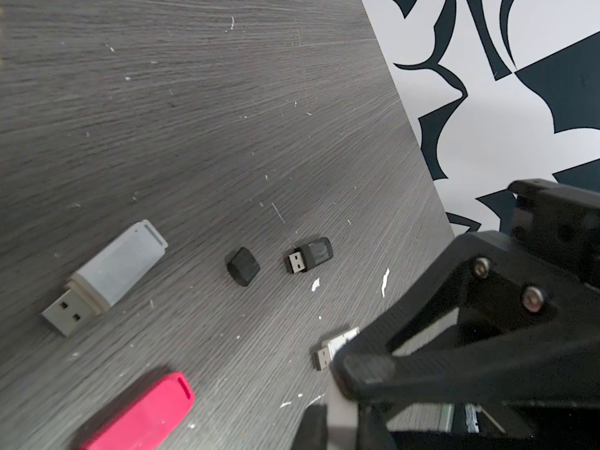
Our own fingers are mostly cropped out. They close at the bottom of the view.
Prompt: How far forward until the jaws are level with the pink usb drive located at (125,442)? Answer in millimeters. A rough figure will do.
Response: Still 22 mm.

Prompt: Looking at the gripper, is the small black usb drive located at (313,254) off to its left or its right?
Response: Left for the small black usb drive located at (313,254).

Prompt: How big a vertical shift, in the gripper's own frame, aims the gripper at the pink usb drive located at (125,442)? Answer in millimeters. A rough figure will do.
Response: Should be 40 mm down.

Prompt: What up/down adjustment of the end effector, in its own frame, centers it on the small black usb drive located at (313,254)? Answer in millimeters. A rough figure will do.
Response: The gripper's vertical error to the small black usb drive located at (313,254), expressed in its own frame, is 49 mm down.

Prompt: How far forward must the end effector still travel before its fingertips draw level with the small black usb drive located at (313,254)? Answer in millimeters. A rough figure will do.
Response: Roughly 164 mm.

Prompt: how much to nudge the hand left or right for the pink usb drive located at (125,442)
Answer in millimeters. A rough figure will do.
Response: Looks like 79 mm left.

